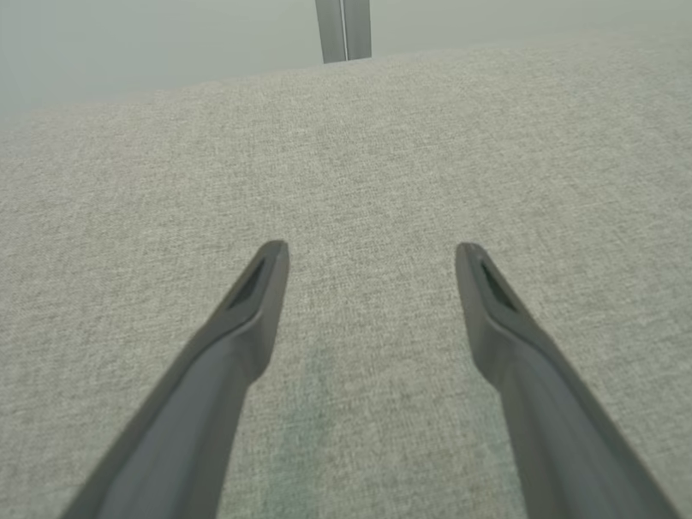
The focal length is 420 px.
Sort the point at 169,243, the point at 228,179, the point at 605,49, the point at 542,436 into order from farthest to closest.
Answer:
1. the point at 605,49
2. the point at 228,179
3. the point at 169,243
4. the point at 542,436

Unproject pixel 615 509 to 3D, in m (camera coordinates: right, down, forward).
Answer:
(0.034, 0.031, 0.052)

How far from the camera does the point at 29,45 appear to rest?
522 mm

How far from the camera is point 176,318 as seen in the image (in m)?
0.144

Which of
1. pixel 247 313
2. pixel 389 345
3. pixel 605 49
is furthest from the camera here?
pixel 605 49

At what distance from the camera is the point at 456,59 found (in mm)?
279

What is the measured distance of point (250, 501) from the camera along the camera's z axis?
106mm

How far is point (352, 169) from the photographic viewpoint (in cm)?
18.9

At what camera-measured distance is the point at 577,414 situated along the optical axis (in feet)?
0.203

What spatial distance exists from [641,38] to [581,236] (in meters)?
0.243

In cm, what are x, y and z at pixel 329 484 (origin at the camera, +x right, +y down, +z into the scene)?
(-0.4, 5.5, 10.6)

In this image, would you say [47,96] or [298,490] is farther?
[47,96]

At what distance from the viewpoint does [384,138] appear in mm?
206

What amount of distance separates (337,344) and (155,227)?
0.098 meters

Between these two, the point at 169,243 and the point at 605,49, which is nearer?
the point at 169,243

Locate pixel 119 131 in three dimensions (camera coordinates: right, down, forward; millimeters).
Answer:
(-133, -76, 245)

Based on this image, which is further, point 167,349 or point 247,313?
point 167,349

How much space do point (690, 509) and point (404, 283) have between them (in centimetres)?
9.2

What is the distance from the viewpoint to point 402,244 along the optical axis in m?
0.154

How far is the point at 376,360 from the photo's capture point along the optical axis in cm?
12.6

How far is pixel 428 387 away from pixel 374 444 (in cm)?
2.1

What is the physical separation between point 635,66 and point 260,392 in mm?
286

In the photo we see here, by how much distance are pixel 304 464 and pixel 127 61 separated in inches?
24.24
